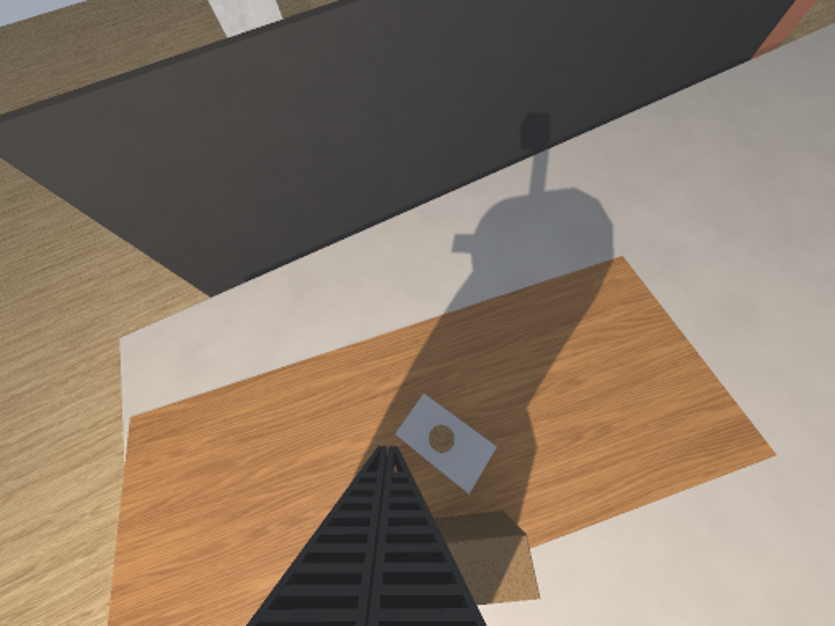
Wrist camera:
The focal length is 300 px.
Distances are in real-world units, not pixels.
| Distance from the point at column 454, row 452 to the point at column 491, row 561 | 4 in |
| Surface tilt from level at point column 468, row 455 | 0° |
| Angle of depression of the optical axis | 64° |
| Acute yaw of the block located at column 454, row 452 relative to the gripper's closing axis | 37° |
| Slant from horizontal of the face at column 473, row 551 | 0° |
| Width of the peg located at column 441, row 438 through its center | 1 in |
